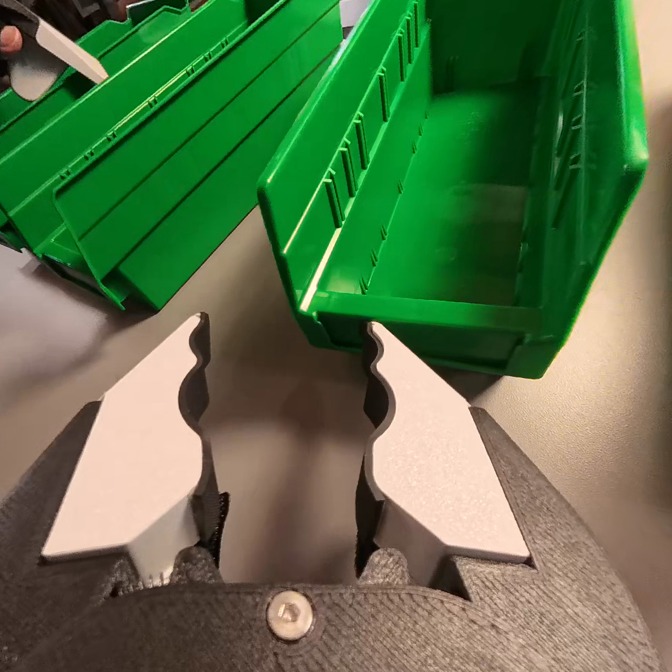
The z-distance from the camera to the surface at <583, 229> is 4.8 inches.
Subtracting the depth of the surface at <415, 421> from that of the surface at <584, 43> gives 3.6 inches.
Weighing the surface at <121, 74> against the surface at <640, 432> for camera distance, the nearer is the surface at <640, 432>.
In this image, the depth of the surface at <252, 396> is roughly 8.0 inches.
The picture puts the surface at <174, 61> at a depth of 11.9 inches.
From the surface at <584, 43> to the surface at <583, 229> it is 4.5 inches.
